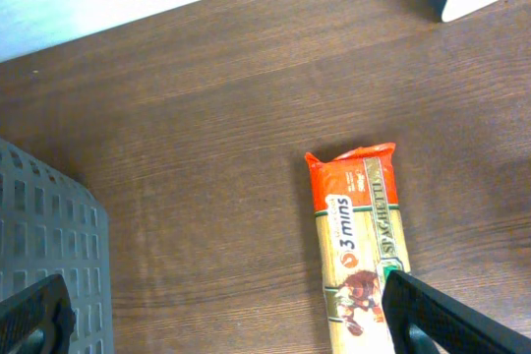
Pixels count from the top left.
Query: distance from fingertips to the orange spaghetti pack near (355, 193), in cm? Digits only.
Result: 26.4
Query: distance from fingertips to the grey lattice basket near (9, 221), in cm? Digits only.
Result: 20.8
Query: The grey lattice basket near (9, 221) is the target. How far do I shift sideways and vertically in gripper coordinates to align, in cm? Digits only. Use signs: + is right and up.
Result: -15.8, -5.8
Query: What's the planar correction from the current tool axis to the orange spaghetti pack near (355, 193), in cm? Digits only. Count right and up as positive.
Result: 13.0, -8.5
